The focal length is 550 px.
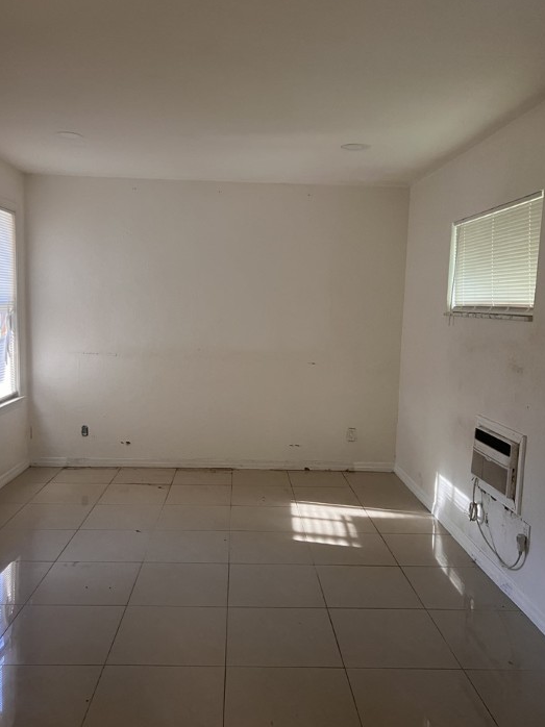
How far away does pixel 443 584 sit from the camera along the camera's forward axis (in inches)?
118

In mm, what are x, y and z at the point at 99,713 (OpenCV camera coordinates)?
(-630, 1277, 1992)

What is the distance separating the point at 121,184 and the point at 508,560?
3958mm

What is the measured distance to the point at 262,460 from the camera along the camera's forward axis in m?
4.94

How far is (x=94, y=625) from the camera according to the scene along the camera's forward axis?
8.28ft

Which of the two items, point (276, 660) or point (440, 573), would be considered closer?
point (276, 660)

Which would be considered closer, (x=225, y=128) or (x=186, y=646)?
(x=186, y=646)

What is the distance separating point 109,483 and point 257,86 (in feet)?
10.5

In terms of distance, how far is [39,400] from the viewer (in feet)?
15.6

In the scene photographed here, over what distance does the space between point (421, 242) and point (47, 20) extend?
3.15 m

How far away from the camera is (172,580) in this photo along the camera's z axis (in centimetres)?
296

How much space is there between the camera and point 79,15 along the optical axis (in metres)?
1.97

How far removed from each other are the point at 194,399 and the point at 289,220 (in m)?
1.75

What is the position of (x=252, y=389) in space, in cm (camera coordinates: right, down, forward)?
(-17, 22, 486)

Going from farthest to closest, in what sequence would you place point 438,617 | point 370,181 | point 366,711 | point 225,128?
point 370,181 → point 225,128 → point 438,617 → point 366,711

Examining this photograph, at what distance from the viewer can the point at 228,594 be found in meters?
2.84

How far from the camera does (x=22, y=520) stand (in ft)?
12.0

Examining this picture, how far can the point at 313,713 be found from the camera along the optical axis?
2031 millimetres

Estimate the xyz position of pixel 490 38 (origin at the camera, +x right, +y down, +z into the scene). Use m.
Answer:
(0.82, -1.22, 2.09)

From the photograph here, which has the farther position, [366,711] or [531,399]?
[531,399]

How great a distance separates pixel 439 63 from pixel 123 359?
11.1 ft

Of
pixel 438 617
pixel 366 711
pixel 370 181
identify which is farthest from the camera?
pixel 370 181

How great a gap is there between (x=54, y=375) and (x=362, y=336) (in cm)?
269
